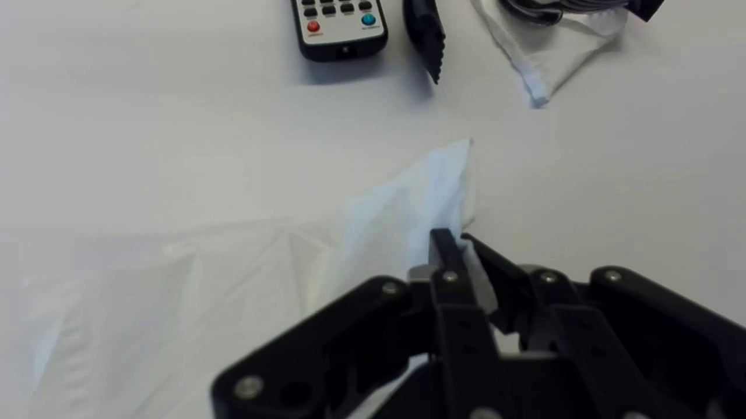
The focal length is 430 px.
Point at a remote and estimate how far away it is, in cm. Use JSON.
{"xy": [340, 25], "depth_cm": 25.1}
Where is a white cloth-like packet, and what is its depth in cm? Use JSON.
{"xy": [548, 50], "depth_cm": 26.6}
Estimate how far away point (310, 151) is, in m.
0.24
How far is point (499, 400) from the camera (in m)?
0.07
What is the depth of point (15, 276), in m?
0.21
